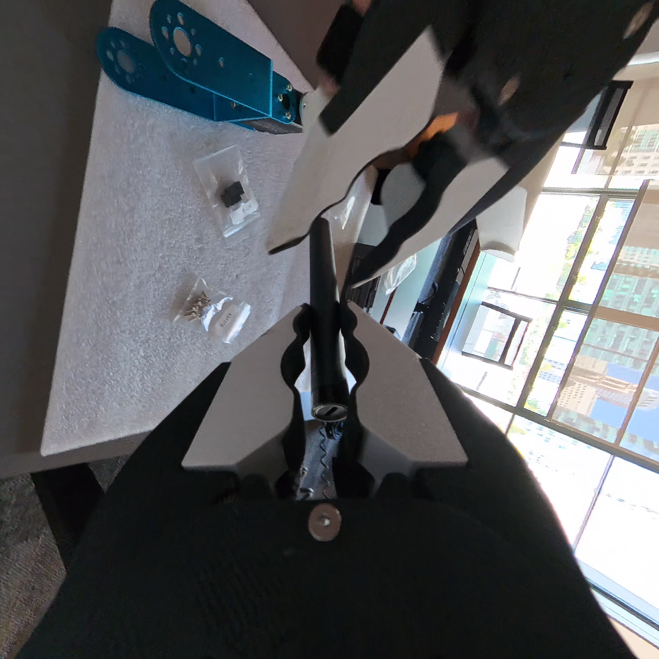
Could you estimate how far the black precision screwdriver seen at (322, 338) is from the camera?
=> Roughly 12.8 centimetres from the viewpoint.
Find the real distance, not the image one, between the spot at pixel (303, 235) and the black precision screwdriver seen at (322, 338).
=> They're about 5.1 centimetres apart.
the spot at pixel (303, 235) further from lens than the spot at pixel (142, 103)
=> no
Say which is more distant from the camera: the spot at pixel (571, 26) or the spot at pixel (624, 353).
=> It would be the spot at pixel (624, 353).
